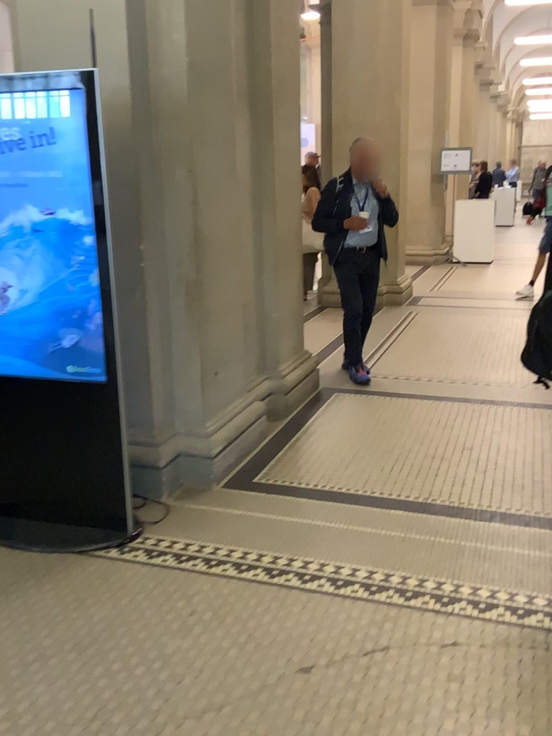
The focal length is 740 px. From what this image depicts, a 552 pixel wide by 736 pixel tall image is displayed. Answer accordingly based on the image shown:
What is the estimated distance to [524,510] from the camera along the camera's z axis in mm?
3190

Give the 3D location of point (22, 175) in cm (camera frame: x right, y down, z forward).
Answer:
(-97, -74, 283)

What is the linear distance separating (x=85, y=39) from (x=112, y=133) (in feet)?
1.30

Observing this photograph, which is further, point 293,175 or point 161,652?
point 293,175

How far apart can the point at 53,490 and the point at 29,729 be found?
121cm

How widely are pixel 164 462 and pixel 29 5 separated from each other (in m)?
2.07

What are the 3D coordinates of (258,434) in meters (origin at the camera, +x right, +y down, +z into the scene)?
(-0.10, 0.37, 4.10)

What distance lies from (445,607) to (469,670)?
1.07ft

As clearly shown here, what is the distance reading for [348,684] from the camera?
216 centimetres

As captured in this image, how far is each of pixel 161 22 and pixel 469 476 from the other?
2.50 meters

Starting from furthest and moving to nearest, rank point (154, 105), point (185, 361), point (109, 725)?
point (185, 361) → point (154, 105) → point (109, 725)

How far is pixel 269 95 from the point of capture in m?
4.23

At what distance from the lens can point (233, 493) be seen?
11.4ft

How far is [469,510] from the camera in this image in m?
3.22

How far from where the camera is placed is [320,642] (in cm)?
236

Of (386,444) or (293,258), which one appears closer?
(386,444)

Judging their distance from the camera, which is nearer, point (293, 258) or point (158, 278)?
point (158, 278)

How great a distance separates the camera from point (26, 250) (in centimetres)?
292

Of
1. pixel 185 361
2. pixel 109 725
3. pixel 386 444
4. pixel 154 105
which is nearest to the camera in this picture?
pixel 109 725

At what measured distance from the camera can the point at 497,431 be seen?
414 centimetres

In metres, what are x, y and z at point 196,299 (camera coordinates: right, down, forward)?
(-0.37, -0.32, 3.44)

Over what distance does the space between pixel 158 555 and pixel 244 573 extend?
373mm

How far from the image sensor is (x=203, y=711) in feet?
6.79
